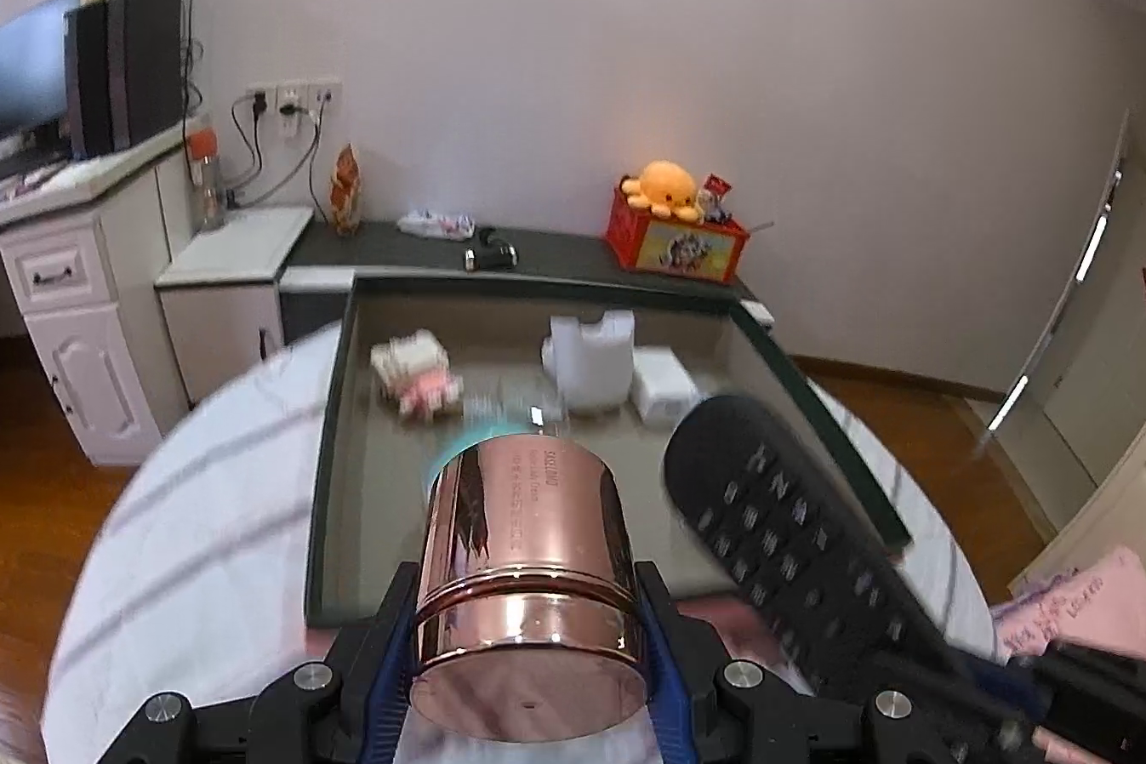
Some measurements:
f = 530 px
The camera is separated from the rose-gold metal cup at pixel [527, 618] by 7.9 cm.
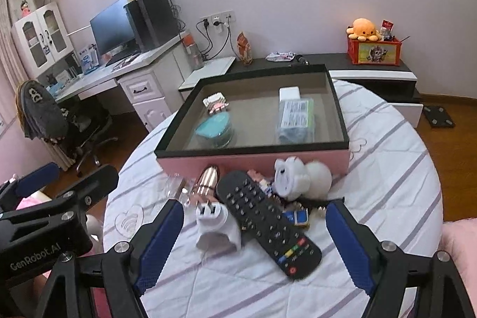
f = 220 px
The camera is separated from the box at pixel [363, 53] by 108.4 cm.
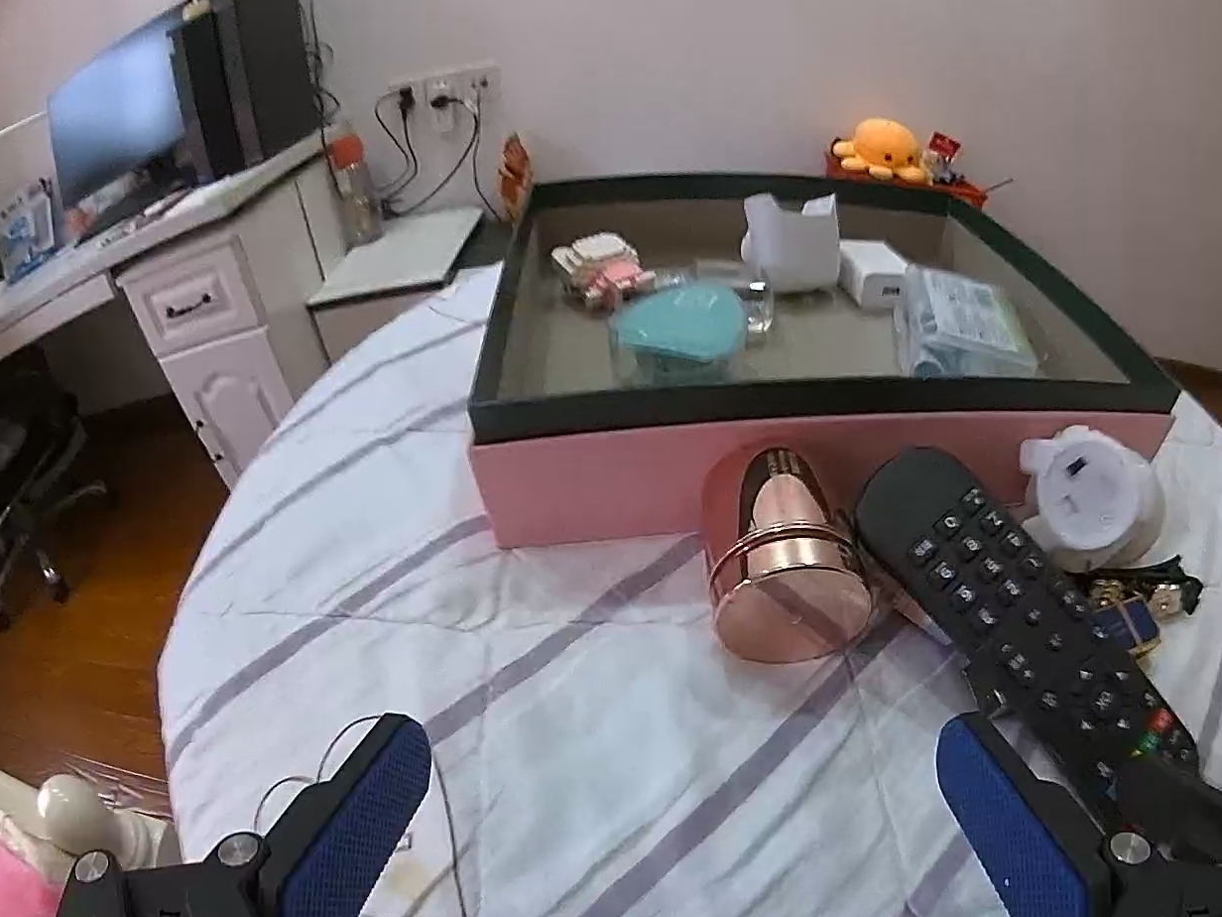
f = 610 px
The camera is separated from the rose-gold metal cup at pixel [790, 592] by 15.7 cm.
